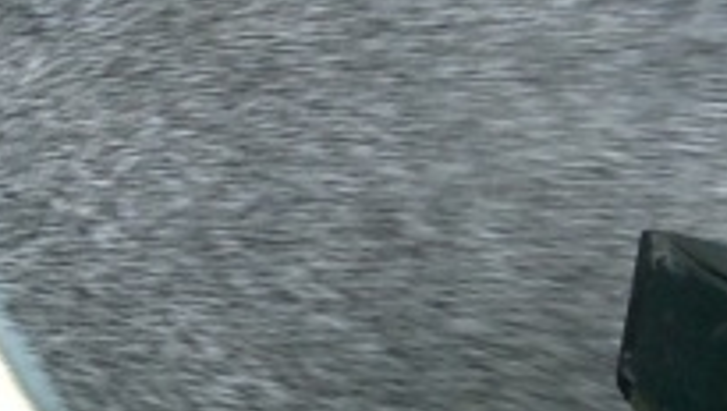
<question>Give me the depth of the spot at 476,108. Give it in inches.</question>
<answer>6.4 in.</answer>
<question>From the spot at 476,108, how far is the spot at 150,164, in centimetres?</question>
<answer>6.7 cm.</answer>
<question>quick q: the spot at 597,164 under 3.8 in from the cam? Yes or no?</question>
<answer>No.</answer>
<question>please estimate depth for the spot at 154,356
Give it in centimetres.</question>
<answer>13.6 cm.</answer>
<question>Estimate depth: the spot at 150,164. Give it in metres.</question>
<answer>0.153 m.</answer>
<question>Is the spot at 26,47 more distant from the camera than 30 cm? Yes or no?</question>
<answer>No.</answer>
